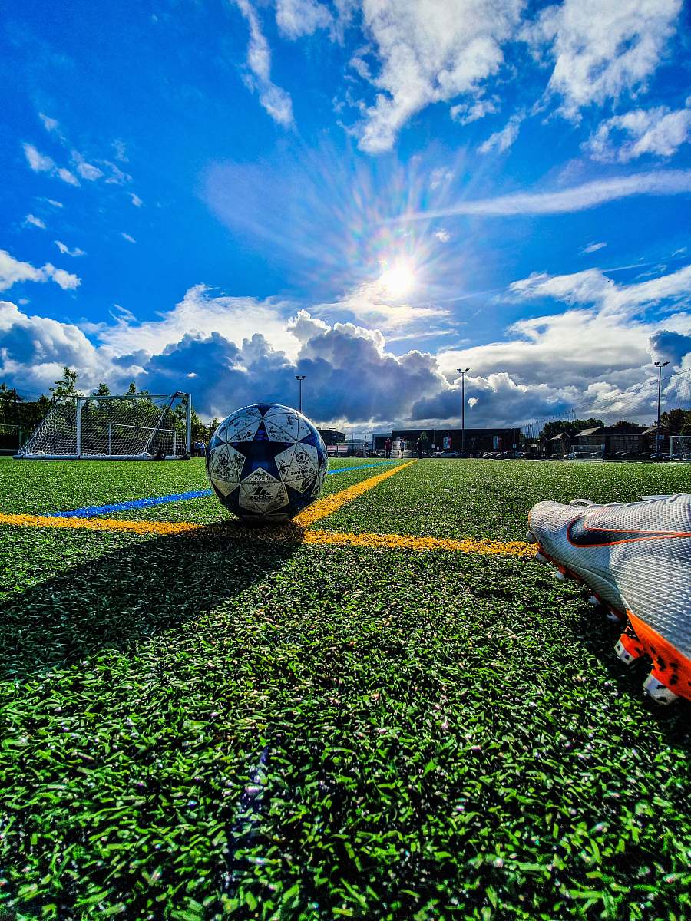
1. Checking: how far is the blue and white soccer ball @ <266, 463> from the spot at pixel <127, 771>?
55.5 cm
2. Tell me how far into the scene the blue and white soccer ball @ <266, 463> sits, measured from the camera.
89.1 cm
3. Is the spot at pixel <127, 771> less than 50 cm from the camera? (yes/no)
Yes
